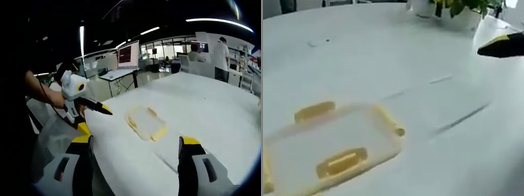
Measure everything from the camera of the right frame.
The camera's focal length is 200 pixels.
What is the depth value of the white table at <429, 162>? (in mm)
238 mm
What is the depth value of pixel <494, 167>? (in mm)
234 mm
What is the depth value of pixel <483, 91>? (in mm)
400 mm
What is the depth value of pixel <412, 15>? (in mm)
965 mm
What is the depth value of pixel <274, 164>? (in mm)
205 mm
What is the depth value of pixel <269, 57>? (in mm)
442 mm
